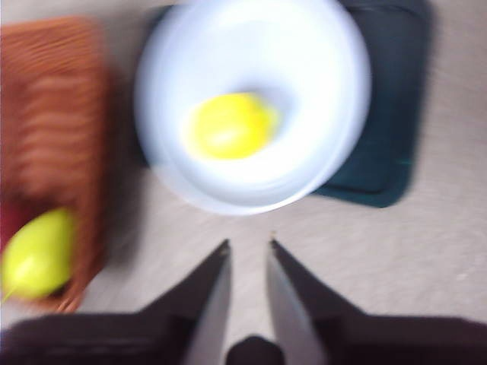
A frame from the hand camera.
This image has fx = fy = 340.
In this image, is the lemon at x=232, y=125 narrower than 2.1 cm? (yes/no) No
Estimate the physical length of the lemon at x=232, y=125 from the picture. 7.1 cm
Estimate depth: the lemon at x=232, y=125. 25.8 cm
